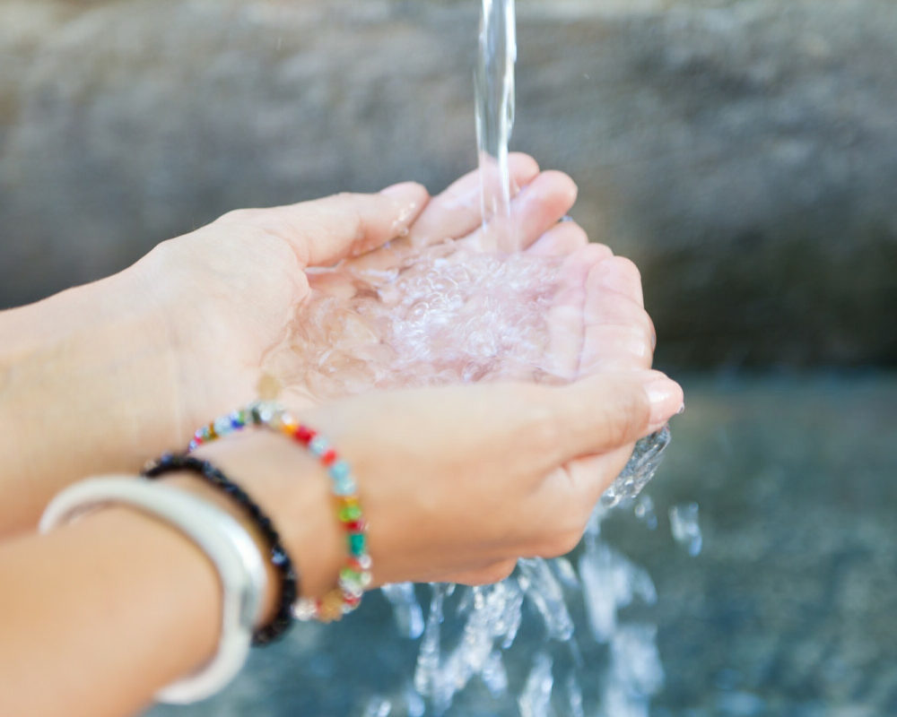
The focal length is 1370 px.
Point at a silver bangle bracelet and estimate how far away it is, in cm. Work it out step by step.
Pixel: (215, 548)
Edge pixels: (117, 476), (248, 653)
Size in pixels = √((248 - 117)² + (653 - 476)²) = 220 px
Physical size ≈ 5.4 cm
Depth = focal length × physical size / size in pixels = 1370 × 5.4 / 220 = 33.6 cm
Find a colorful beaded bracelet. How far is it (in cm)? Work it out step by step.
Pixel: (341, 494)
Edge pixels: (258, 401), (361, 601)
Size in pixels = √((361 - 258)² + (601 - 401)²) = 225 px
Physical size ≈ 6.0 cm
Depth = focal length × physical size / size in pixels = 1370 × 6.0 / 225 = 36.5 cm
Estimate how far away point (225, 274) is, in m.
0.494
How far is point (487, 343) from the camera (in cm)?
51.2
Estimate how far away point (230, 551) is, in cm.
33.1
